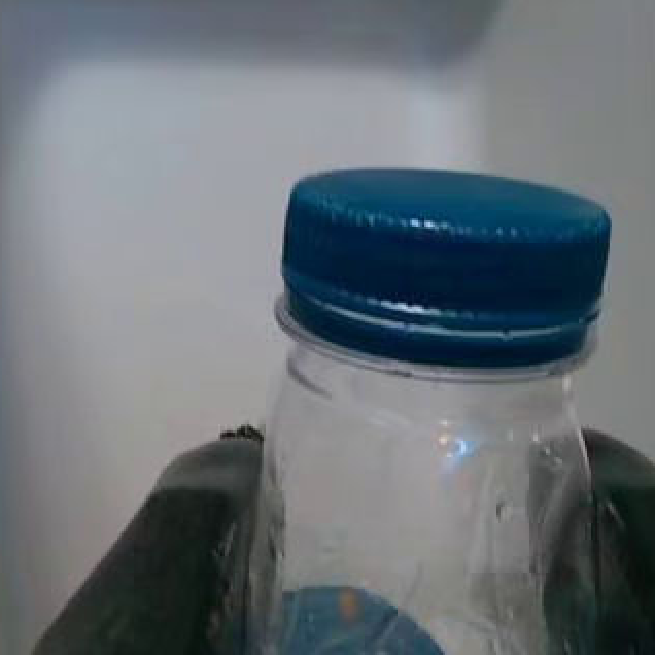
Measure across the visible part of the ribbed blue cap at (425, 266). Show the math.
True size: about 2.8 cm
Endpoints: (284, 252), (601, 285)
Size in the image = sqrt((601 - 284)^2 + (285 - 252)^2) = 319 px
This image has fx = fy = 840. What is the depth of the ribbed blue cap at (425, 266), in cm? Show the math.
Depth = focal length * true size / size in the image = 840 * 2.8 / 319 = 7.4 cm
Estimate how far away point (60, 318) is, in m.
0.15
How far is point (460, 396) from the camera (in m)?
0.07
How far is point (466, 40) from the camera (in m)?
0.17
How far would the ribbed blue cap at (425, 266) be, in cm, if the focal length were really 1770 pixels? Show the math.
Depth = focal length * true size / size in the image = 1770 * 2.8 / 319 = 15.5 cm
